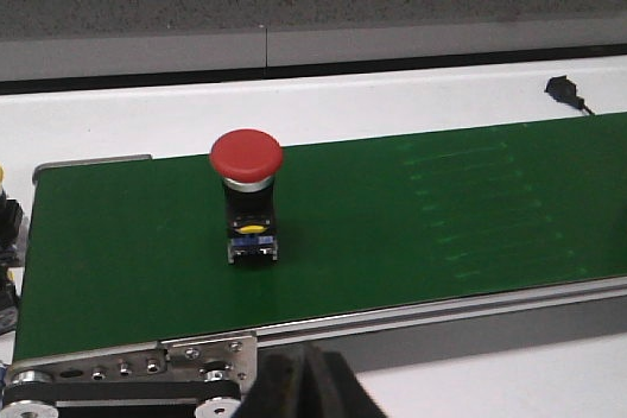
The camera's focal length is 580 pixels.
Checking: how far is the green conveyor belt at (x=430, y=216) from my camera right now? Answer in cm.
38.2cm
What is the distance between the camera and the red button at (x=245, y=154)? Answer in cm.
30.1cm
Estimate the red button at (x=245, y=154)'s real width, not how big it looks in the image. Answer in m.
0.037m
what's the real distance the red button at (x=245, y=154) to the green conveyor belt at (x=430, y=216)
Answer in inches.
5.6in
